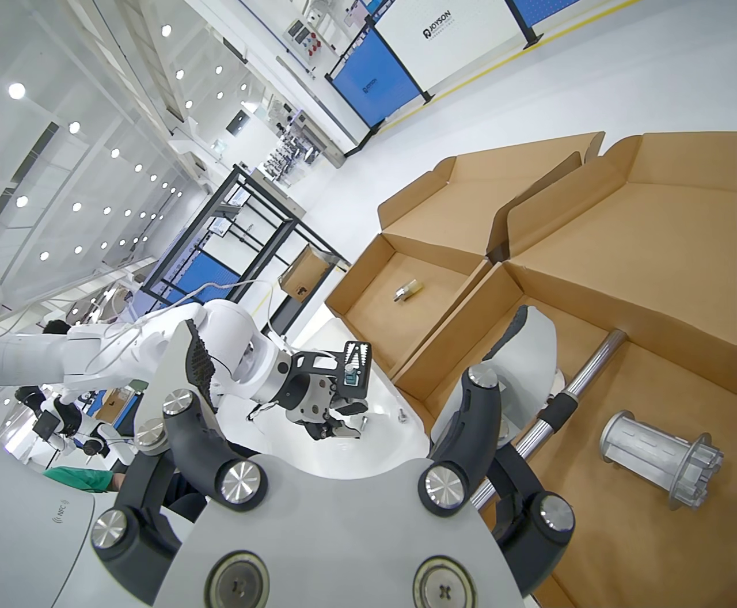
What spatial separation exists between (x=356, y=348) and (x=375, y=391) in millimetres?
133

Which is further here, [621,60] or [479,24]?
[479,24]

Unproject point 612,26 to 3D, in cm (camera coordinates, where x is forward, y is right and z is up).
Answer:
(151.6, 165.4, 162.0)

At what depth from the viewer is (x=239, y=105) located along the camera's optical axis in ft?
15.550

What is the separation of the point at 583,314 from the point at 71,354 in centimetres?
59.4

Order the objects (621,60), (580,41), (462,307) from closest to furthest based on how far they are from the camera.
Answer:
(462,307), (621,60), (580,41)

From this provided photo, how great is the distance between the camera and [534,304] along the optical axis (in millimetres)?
345

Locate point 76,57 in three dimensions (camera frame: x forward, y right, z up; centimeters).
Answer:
(260.6, -288.2, 233.2)

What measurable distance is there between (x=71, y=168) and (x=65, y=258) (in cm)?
154.1

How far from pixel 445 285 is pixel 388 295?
0.137m

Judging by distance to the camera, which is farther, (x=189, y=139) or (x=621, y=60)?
(x=189, y=139)

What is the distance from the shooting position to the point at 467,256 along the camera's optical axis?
409 millimetres

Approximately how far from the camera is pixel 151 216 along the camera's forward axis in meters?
4.814

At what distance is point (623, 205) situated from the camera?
303 millimetres

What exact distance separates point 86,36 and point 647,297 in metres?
4.557

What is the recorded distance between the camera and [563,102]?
1502 millimetres

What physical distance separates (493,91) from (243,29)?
258.3cm

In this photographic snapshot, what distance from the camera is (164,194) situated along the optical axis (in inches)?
190.25

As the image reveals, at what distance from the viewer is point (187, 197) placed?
499.3 centimetres

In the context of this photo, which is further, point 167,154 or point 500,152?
point 167,154

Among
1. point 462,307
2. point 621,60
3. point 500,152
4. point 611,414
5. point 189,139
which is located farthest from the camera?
point 189,139

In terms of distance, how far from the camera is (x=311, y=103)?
3537 millimetres

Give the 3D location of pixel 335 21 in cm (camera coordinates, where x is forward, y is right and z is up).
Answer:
(329.4, -21.4, 319.3)
